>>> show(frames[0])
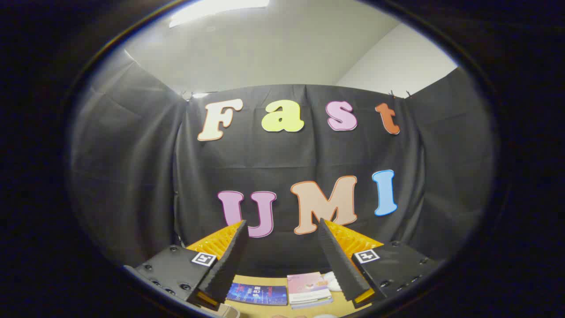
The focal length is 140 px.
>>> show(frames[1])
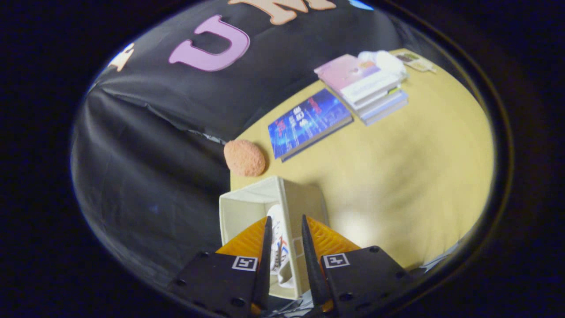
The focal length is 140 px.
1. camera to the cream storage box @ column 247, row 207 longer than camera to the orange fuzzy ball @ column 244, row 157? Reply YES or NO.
NO
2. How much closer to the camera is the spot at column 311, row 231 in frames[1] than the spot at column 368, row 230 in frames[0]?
52.0 centimetres
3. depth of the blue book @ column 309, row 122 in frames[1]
38.0 centimetres
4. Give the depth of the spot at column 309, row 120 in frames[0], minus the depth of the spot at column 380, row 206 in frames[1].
56.4 centimetres
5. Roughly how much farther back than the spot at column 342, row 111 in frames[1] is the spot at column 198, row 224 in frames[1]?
20.4 centimetres
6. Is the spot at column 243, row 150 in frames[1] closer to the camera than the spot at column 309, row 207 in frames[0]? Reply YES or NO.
YES
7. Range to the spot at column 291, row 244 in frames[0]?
62.9 centimetres
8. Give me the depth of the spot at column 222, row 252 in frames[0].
7.7 centimetres
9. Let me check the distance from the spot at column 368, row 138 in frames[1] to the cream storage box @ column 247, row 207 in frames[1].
36.6 centimetres
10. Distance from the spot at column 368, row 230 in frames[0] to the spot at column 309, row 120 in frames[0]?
80.8 centimetres
